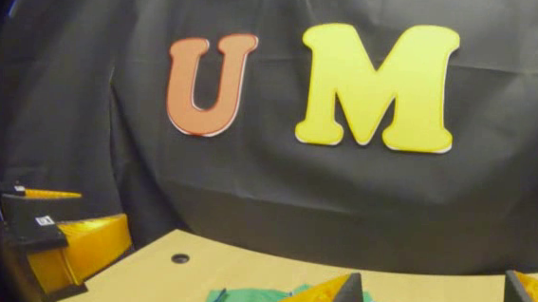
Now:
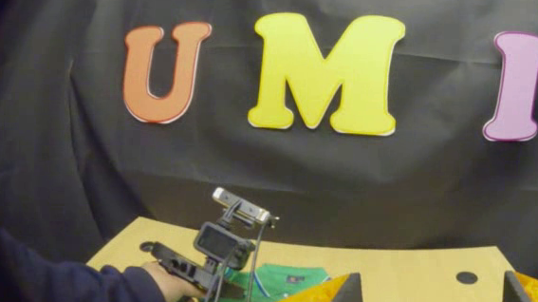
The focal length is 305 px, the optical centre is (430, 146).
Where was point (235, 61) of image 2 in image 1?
[283, 73]
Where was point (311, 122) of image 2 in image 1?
[362, 138]
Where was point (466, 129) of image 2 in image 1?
[528, 145]
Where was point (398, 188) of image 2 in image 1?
[455, 209]
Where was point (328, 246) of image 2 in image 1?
[378, 270]
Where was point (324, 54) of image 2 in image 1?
[376, 66]
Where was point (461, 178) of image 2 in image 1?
[523, 198]
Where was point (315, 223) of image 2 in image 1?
[364, 245]
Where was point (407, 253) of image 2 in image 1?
[462, 278]
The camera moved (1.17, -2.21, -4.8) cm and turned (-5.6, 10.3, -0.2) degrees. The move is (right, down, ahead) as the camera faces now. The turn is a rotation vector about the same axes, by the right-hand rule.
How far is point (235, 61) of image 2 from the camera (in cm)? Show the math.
In image 1: (283, 73)
Lens distortion: too large to triangulate
Depth by eye ≈ 58.8 cm
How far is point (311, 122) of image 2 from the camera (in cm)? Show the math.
In image 1: (362, 138)
Lens distortion: too large to triangulate
Depth by eye ≈ 65.7 cm
